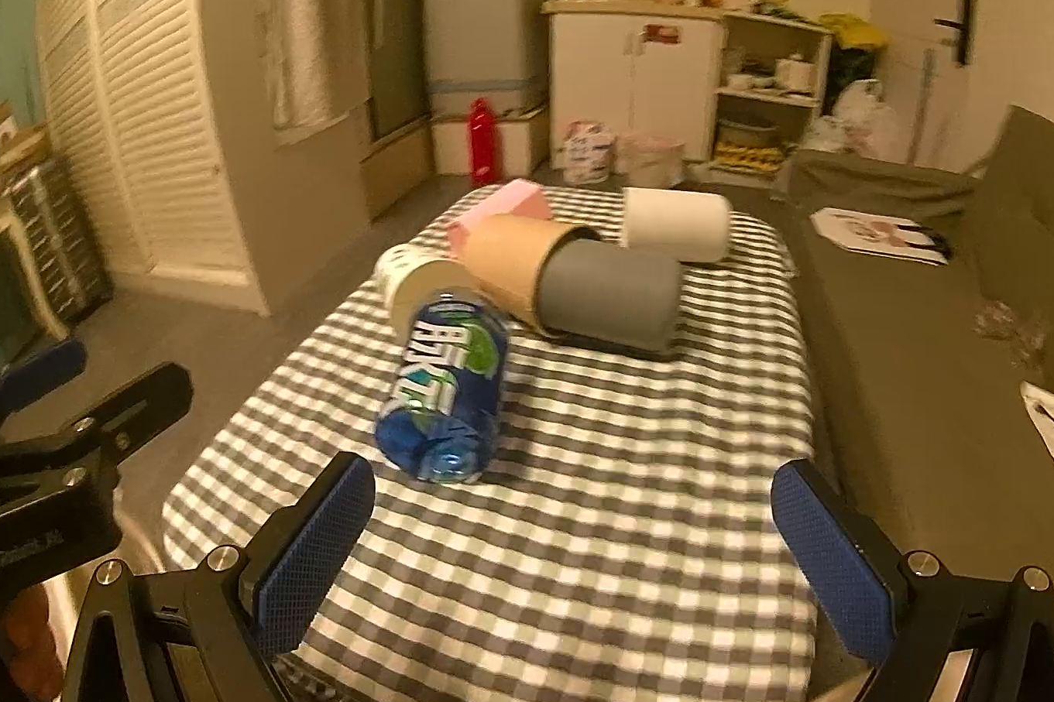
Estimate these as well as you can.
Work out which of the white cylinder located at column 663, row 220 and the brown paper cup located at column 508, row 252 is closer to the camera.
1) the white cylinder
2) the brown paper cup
2
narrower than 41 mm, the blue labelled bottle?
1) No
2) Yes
1
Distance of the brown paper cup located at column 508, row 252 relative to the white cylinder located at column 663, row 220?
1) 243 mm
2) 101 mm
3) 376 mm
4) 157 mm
4
